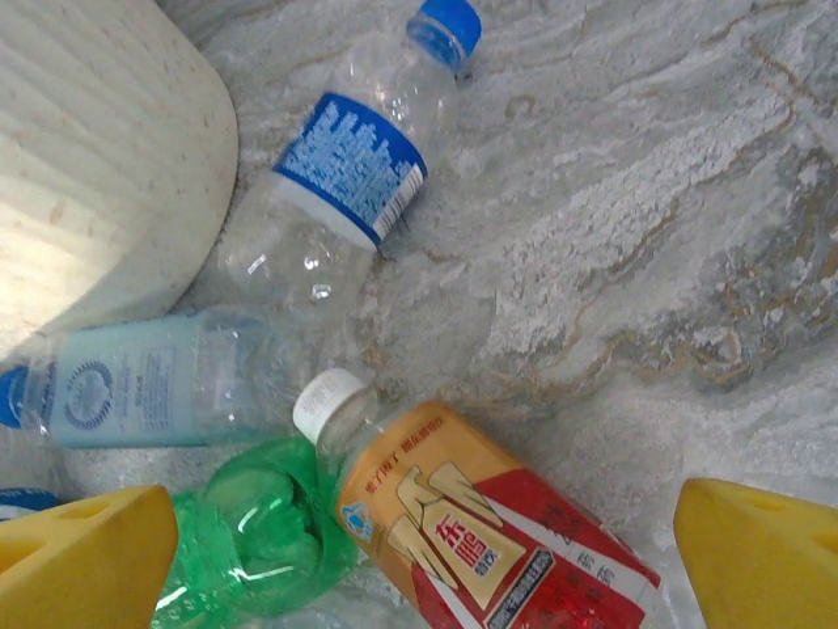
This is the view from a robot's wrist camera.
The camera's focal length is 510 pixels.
Question: Moving the red-orange labelled bottle at (485, 537) horizontally to reach the pale-labelled bottle at (144, 380): right or left? Format: JSON
Answer: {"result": "left"}

Question: Regarding the picture, is the pale-labelled bottle at (144, 380) down or up from the red-orange labelled bottle at (485, 537)? Format: JSON
Answer: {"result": "up"}

